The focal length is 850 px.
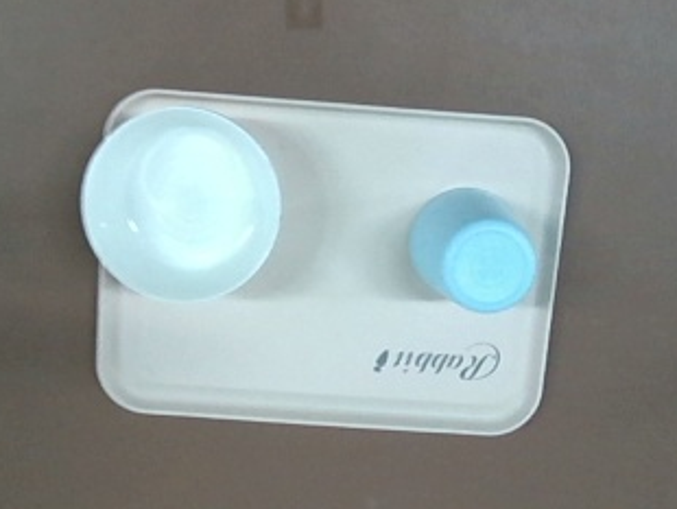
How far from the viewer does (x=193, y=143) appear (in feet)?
1.749

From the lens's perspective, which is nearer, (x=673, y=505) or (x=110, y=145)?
(x=110, y=145)

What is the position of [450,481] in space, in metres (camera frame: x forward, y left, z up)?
(0.606, -0.079, -0.161)

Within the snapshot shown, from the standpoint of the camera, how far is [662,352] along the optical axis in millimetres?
598

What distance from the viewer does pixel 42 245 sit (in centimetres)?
56.2

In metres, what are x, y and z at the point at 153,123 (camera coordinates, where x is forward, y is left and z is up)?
(0.521, 0.115, 0.081)

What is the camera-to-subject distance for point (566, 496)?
2.012 feet

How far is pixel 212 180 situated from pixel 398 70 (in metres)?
0.140

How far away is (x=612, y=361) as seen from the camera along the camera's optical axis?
1.961 ft

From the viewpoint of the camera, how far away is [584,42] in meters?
0.556

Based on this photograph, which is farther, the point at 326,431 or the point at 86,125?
the point at 326,431

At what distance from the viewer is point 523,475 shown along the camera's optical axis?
60.9cm

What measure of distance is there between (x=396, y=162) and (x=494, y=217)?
0.294 feet

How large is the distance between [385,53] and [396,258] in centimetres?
13.6

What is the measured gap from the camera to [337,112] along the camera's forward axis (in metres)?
0.555

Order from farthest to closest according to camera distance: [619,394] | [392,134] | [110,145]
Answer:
[619,394], [392,134], [110,145]

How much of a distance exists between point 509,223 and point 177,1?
25.3cm

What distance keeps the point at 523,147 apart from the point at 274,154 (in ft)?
0.542

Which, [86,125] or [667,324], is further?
[667,324]

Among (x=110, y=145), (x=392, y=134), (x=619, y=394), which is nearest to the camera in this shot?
(x=110, y=145)

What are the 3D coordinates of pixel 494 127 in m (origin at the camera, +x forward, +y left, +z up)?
(0.562, -0.103, 0.084)

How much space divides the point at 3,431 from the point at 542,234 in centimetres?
39.6

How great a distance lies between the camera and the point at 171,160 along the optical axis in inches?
21.13
